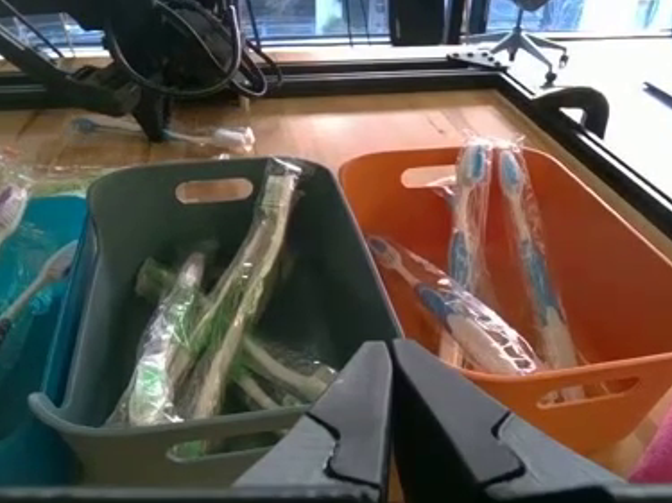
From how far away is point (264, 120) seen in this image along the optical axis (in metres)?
0.63

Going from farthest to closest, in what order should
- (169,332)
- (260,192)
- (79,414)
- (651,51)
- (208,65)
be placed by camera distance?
(651,51) > (208,65) > (260,192) > (169,332) > (79,414)

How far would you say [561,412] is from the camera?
9.37 inches

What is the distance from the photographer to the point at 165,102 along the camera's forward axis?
0.56m

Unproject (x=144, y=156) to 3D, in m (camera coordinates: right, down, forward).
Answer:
(-0.182, -0.090, 0.549)

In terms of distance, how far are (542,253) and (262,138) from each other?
13.30 inches

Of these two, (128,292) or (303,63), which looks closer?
(128,292)

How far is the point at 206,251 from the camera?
1.217ft

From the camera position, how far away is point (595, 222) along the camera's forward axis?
329 mm

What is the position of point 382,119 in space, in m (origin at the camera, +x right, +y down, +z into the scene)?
(0.052, -0.148, 0.647)

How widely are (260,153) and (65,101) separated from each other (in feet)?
0.82

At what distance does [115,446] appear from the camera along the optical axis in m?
0.20

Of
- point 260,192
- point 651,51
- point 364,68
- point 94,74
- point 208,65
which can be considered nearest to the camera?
point 260,192

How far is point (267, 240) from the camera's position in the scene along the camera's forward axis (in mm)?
332

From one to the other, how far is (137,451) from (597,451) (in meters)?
0.22

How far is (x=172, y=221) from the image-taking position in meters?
0.38

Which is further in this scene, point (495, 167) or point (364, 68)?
point (364, 68)

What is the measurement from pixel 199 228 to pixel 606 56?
397.7 centimetres

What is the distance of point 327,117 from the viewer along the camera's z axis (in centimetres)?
64.8

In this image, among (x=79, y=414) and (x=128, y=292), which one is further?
(x=128, y=292)

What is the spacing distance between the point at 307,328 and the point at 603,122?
1.464 feet

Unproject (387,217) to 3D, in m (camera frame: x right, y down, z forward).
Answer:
(0.035, -0.023, 0.394)

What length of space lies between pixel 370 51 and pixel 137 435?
0.71 metres
